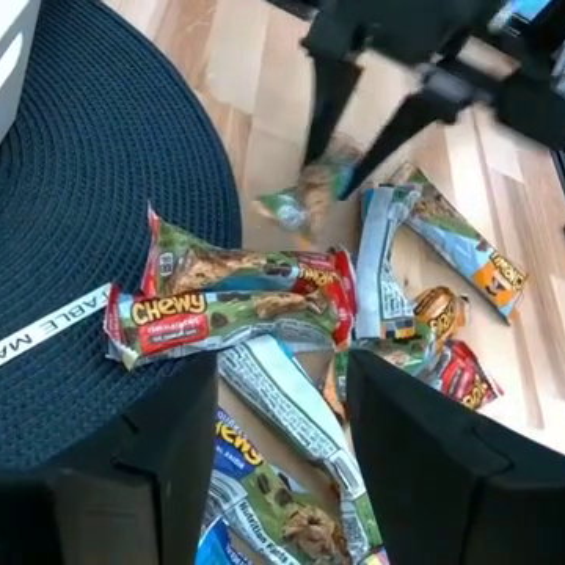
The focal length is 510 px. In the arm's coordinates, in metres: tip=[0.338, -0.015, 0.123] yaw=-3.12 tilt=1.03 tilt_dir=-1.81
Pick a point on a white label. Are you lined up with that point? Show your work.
White label: at (10, 349)
Spot straight below the gripper: (142, 503)
Gap right in the picture ~ -0.064 m
Gap up in the picture ~ 0.054 m
Picture right, in the arm's axes = (cos(yaw), sin(yaw)) = (cos(-3.12), sin(-3.12)) = (-1.000, -0.022)
Picture up, in the arm's axes = (-sin(yaw), cos(yaw)) = (0.022, -1.000)
Move = gap right * picture right + gap up * picture up = -0.064 * (-1.000, -0.022) + 0.054 * (0.022, -1.000) = (0.065, -0.053) m
New position = tip + move = (0.338, -0.015) + (0.065, -0.053) = (0.403, -0.068) m
Distance to move = sqrt(0.065**2 + (-0.053)**2) = 0.084 m
Lined up (within 0.02 m)? 0.084 >= 0.02, so no
